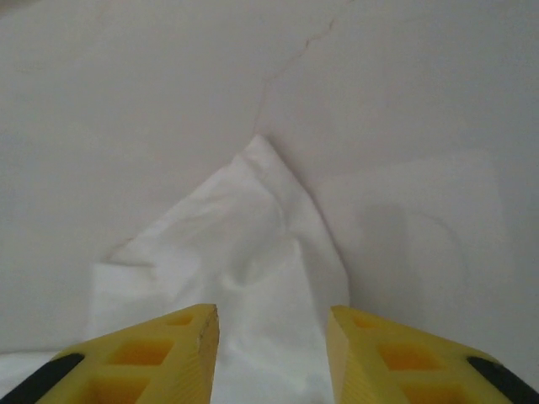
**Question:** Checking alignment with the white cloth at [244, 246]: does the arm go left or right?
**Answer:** left

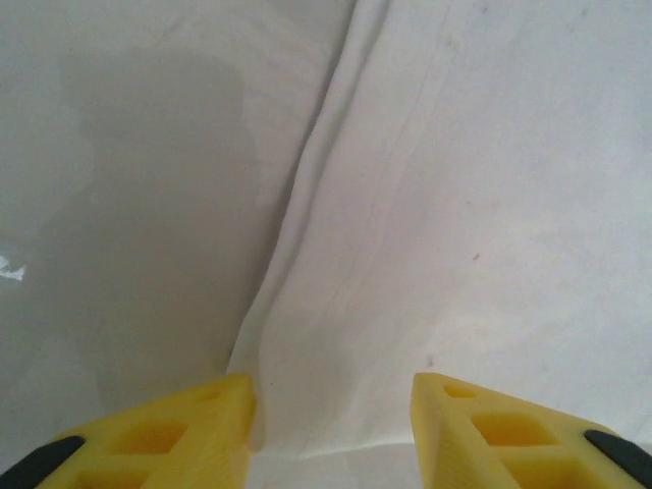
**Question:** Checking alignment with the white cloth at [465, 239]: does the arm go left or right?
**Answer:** right

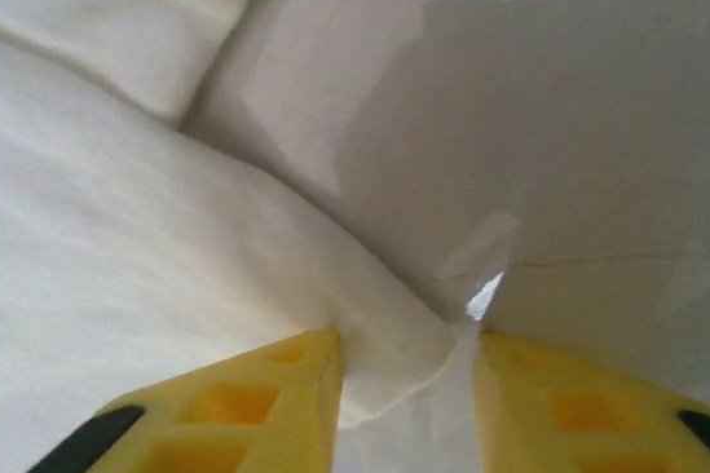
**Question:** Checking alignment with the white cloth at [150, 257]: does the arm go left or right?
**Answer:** left

